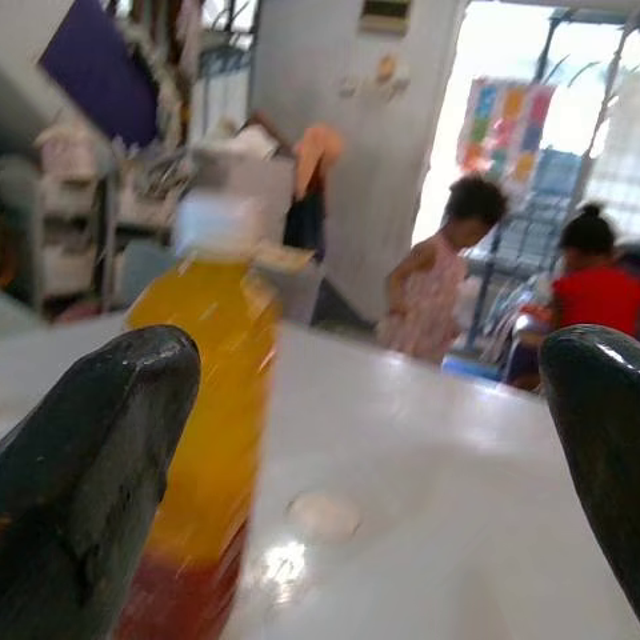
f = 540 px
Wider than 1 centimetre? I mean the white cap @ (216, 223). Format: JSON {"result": true}
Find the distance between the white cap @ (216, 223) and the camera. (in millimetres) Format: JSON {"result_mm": 186}
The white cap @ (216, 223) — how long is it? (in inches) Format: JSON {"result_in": 1.2}
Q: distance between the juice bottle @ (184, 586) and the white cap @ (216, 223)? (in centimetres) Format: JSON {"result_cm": 13.9}
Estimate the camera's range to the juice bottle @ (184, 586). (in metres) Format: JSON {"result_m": 0.208}
